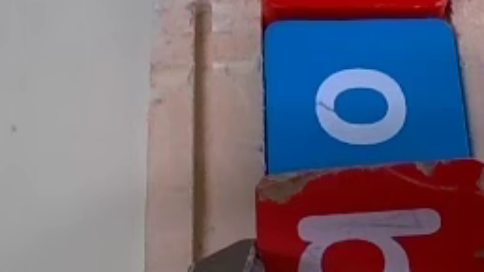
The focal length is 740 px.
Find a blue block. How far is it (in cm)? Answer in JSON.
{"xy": [359, 90], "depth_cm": 11.4}
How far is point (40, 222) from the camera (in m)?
0.113
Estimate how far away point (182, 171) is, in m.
0.111
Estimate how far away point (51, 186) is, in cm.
11.5
